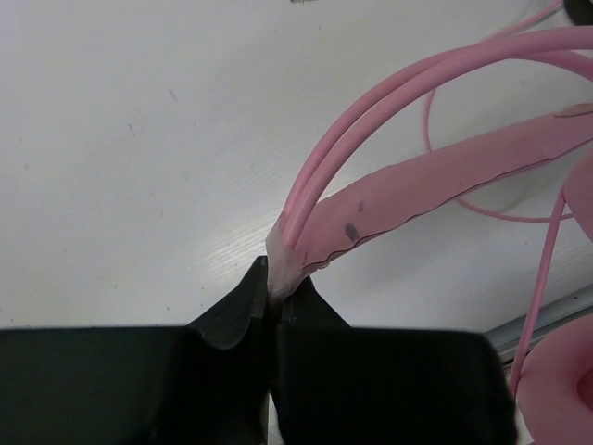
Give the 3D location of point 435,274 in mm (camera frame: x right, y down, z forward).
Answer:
(139, 49, 363)

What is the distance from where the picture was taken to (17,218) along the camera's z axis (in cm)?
45.3

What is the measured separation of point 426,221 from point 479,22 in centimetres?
19.5

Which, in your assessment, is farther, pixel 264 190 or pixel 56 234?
pixel 56 234

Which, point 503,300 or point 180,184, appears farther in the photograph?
point 180,184

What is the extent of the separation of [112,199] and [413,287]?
0.35m

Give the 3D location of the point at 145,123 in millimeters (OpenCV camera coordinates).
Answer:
(-172, -117, 413)

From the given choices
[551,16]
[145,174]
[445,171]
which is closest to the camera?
[445,171]

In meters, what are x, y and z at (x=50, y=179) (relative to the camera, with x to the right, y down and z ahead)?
(-0.301, -0.057, 0.441)

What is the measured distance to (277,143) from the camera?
38.6cm

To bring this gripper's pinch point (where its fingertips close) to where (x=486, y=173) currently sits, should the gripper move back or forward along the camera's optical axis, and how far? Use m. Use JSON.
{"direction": "back", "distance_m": 0.035}

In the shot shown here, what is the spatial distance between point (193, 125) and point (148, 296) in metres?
0.20

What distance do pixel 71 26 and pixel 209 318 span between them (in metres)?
0.49

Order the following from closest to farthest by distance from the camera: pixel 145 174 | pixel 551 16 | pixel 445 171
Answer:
1. pixel 445 171
2. pixel 551 16
3. pixel 145 174

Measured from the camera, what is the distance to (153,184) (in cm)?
41.5

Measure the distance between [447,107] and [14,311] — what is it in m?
0.57

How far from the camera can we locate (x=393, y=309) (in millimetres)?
373

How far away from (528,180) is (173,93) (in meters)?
0.38

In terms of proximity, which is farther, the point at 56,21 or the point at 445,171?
the point at 56,21

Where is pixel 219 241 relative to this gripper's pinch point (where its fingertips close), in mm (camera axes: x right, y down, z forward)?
(-80, 1, 255)

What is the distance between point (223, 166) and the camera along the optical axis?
39.9 centimetres

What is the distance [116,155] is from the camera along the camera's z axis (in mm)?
422

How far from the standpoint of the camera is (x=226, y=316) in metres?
0.09

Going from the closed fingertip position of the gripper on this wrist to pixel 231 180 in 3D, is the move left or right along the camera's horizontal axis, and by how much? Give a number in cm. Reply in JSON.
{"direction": "left", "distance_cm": 6.5}

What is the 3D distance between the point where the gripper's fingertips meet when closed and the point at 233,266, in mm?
263

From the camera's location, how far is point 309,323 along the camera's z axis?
0.08 meters

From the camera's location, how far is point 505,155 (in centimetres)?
11.8
